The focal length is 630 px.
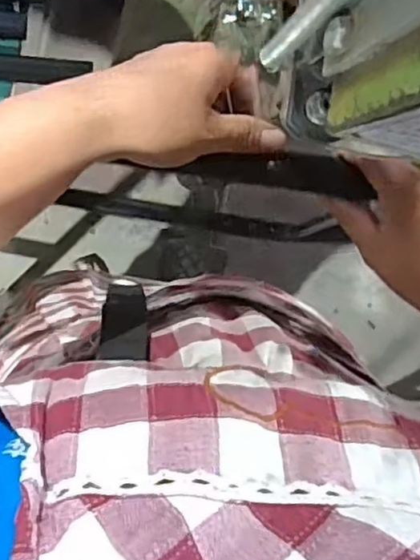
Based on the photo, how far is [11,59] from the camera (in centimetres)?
55.5

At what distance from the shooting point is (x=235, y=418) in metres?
0.242

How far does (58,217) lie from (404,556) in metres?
1.229

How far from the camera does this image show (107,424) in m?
0.235

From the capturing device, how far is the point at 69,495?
208mm

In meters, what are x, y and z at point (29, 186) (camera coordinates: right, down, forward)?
(-0.089, -0.046, 0.300)

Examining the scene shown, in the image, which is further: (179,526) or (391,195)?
(391,195)

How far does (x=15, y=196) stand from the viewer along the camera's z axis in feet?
0.976

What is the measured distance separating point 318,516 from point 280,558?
0.074 ft

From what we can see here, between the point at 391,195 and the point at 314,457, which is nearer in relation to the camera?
the point at 314,457

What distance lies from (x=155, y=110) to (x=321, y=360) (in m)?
0.210

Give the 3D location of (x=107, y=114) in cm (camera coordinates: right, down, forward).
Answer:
(-5.2, -8.4, 30.9)

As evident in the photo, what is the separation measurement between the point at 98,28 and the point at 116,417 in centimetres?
118.7

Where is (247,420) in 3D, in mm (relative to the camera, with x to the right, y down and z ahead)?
(14, 54, 244)

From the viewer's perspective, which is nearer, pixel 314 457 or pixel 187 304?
pixel 314 457

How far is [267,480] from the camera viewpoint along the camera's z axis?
8.99 inches

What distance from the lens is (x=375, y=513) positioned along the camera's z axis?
0.723 ft

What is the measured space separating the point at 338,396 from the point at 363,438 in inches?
0.91

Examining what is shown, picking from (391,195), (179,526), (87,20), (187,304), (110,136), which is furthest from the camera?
(87,20)

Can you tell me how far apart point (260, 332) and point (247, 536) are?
215 mm

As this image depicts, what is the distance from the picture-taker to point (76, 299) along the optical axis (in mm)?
646

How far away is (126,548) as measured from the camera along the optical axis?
19.1 centimetres

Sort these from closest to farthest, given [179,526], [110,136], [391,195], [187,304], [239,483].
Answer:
[179,526] → [239,483] → [110,136] → [391,195] → [187,304]
